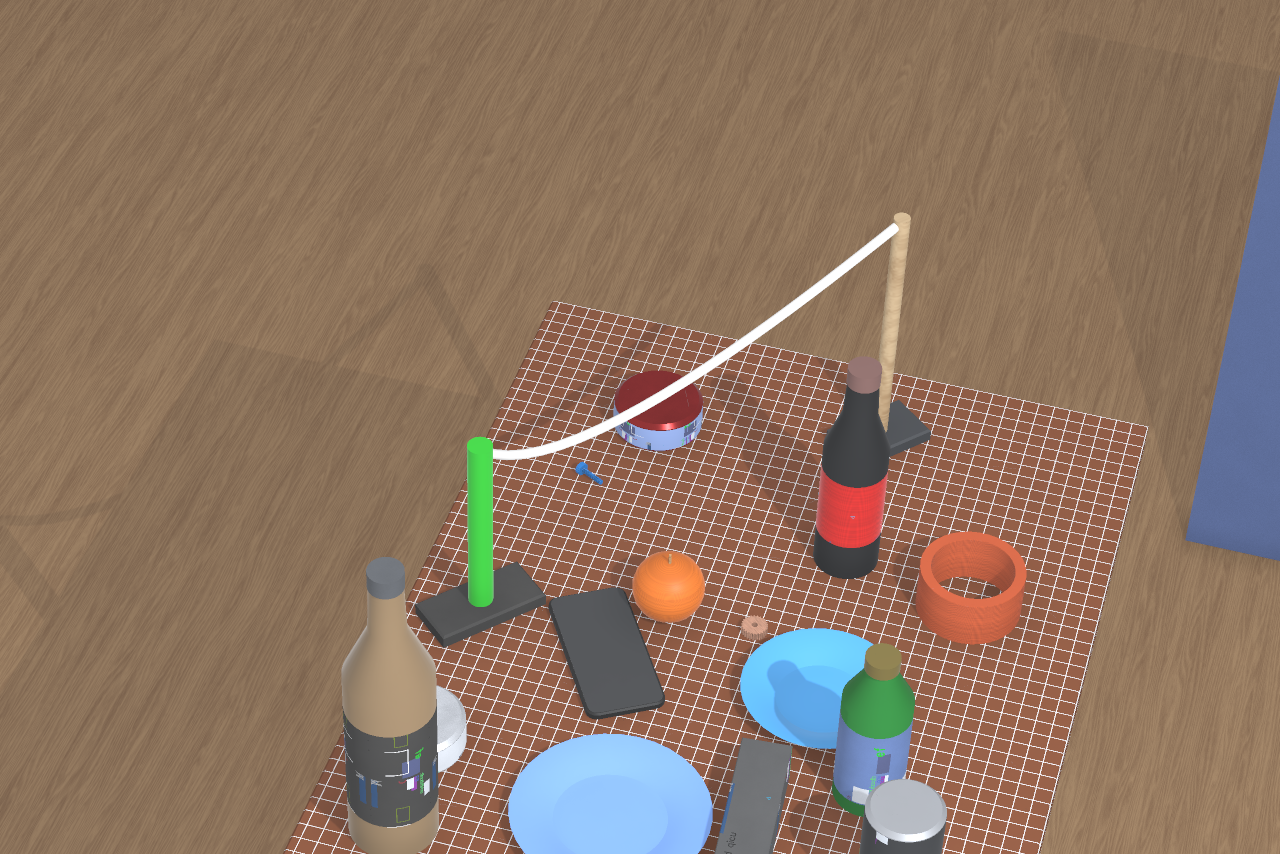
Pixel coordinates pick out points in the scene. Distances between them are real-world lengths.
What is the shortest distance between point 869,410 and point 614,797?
1.336 ft

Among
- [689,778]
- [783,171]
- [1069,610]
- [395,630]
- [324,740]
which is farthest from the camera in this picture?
[783,171]

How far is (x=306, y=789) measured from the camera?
12.764 ft

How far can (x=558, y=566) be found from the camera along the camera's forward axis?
114.77 inches

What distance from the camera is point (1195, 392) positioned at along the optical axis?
4.482 meters

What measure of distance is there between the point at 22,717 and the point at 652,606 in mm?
1387

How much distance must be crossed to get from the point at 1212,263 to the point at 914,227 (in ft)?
1.446

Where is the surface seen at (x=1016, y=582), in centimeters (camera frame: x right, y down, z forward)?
(33.6, 13.9, 285.0)

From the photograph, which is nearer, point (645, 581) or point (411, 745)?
point (411, 745)

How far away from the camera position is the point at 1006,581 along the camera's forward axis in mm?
2894

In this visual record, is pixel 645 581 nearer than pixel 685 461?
Yes

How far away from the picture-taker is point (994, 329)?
4.570m

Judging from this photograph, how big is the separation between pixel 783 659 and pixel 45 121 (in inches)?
93.92

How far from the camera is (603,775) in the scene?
8.938 ft

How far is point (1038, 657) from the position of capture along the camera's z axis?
284.8cm

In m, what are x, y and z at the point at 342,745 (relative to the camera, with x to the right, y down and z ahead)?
(-0.256, 0.274, 2.746)

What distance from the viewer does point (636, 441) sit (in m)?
3.027

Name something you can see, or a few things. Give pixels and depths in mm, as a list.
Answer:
- bottle (872,728): 2629 mm
- plate (610,799): 2704 mm
